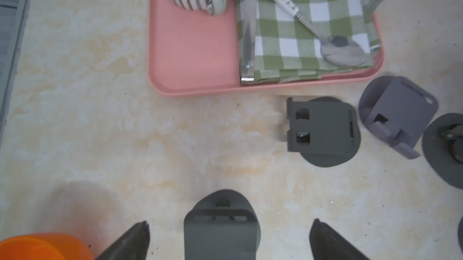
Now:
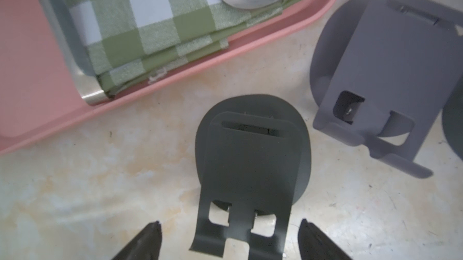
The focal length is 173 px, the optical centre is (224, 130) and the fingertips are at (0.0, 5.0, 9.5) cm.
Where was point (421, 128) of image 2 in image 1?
[413, 139]
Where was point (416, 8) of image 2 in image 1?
[413, 87]
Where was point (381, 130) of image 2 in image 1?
[395, 137]
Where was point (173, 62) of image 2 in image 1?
[293, 77]
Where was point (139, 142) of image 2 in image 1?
[255, 114]
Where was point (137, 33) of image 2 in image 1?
[281, 58]
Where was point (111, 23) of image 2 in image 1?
[269, 49]
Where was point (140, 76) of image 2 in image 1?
[275, 78]
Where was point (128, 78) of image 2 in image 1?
[269, 77]
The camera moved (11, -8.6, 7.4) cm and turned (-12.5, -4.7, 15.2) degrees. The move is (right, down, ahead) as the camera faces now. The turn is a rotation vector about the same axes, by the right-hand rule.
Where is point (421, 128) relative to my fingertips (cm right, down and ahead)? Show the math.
Match in image 1: (413, 139)
Lens distortion: small
With the camera's turn undone = (413, 139) rotated by (12.5, 4.7, -15.2) degrees = (447, 40)
Parallax in y = 40 − 128 = -88 px
Pixels from centre = 40 − 130 = -90 px
Depth = (focal length × move down − pixels from centre × move ahead) / parallax = (173 × (-8.6) − (-90) × 7.4) / (-88) = (-1487.8 − (-666)) / (-88) = -821.8 / (-88) = 9.3 cm
Right of the camera = (x − centre x) × depth / focal length = (421 − 224) × 9.3 / 173 = 10.6 cm
Down from the camera = (y − centre y) × depth / focal length = (128 − 130) × 9.3 / 173 = -0.1 cm
From the fingertips = (right, down, depth) − fingertips = (10.6, -0.1, 9.3) − (0.0, 5.0, 9.5) = (10.6, -5.1, -0.2) cm
Between the fingers? no
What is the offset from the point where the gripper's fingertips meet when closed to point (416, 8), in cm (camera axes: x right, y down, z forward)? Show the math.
Match in image 1: (413, 87)
Lens distortion: small
With the camera's turn undone = (413, 87) rotated by (12.5, 4.7, -15.2) degrees = (447, -28)
Parallax in y = -28 − 8 = -36 px
Pixels from centre = -28 − 130 = -158 px
Depth = (focal length × move down − pixels from centre × move ahead) / parallax = (173 × (-8.6) − (-158) × 7.4) / (-36) = (-1487.8 − (-1169.2)) / (-36) = -318.6 / (-36) = 8.9 cm
Right of the camera ≈ 9.8 cm
Down from the camera ≈ -5.9 cm
From the fingertips = (right, down, depth) − fingertips = (9.8, -5.9, 8.9) − (0.0, 5.0, 9.5) = (9.8, -10.9, -0.6) cm
Between the fingers? no
